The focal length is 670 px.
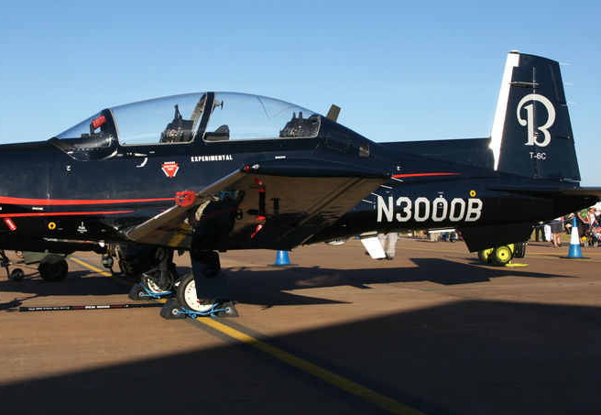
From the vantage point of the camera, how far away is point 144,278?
31.7 feet

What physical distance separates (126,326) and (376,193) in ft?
11.9

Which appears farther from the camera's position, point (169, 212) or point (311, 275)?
point (311, 275)

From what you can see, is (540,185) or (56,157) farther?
(540,185)

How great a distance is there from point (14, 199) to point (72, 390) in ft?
12.3

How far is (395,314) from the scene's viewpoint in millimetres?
8144

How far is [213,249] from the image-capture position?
303 inches

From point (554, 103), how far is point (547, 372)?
21.4ft

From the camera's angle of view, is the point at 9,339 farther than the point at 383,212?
No

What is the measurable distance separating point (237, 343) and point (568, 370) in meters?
2.85

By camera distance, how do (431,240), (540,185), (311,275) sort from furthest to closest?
(431,240), (311,275), (540,185)

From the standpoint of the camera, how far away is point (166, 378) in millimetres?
4915

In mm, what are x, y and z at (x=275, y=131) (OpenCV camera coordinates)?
(-314, -938, 8203)

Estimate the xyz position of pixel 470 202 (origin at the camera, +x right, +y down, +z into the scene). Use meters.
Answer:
(2.30, -0.08, 9.24)

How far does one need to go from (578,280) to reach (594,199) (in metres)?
2.71

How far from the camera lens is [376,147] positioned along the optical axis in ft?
29.4

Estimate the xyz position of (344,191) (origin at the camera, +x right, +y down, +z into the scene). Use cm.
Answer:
(44, -17, 668)

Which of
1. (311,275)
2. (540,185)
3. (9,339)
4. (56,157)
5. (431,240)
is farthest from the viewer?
(431,240)

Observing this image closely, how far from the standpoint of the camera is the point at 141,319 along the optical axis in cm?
790

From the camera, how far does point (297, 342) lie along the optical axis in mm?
6378

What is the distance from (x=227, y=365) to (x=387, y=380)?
1.32 meters

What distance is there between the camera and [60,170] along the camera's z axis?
774cm

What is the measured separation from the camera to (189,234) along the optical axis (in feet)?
25.0
